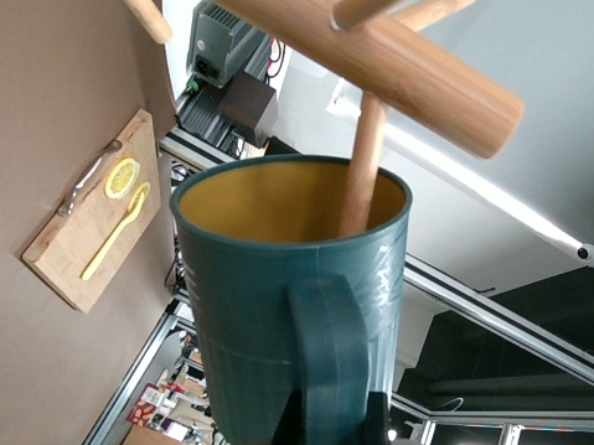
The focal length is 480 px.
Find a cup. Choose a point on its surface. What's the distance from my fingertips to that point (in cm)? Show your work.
Where the fingertips would meet: pixel (336, 418), depth ≈ 16.4 cm
Cup: pixel (295, 303), depth ≈ 12.6 cm
Forward = object depth - fingertip depth = 12.6 - 16.4 = -3.8 cm
Right of the fingertips ≈ -0.8 cm
Down from the fingertips ≈ -4.5 cm
Distance = √(forward² + right² + down²) = √((-3.8)² + (-0.8)² + (-4.5)²) = 5.9 cm
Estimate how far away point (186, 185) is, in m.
0.157
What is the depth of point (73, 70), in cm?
44.6
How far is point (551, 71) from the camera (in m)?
2.661
